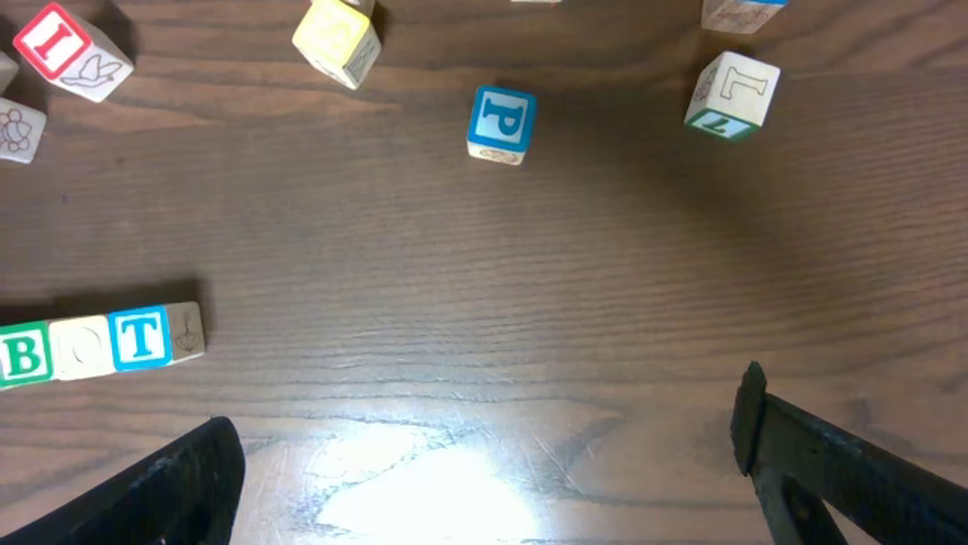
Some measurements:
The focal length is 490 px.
### Ignore everything else; how wide is the blue-edged block at pixel (139, 326) (m)? Return JSON.
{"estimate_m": 0.029}

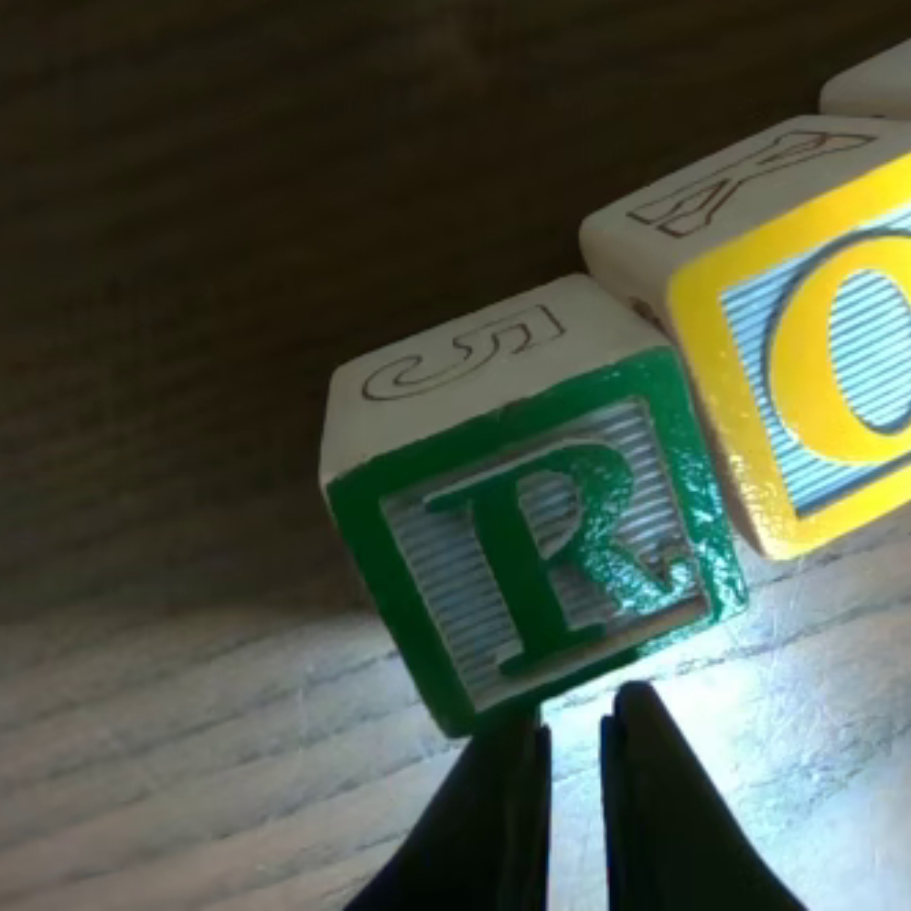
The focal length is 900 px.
### Ignore everything else; how wide is the green-edged block at pixel (536, 525) (m)? Return JSON.
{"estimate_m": 0.029}

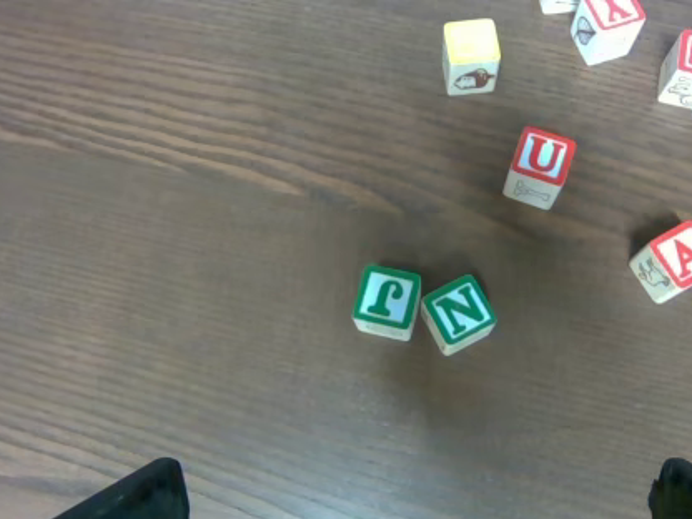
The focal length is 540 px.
### Ignore everything else; how wide is the green cube at pixel (461, 318) (m)? Return JSON.
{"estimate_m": 0.032}

